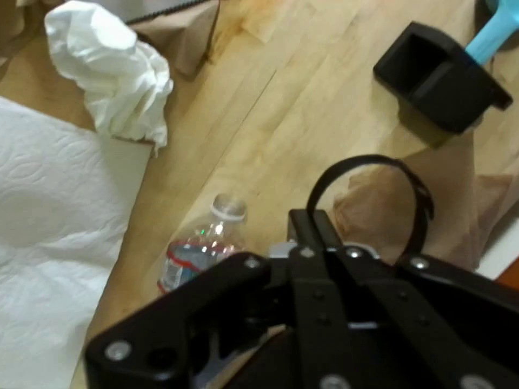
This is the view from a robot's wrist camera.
Operator: What is the longest dimension of the black box in millimetres?
Robot: 89 mm
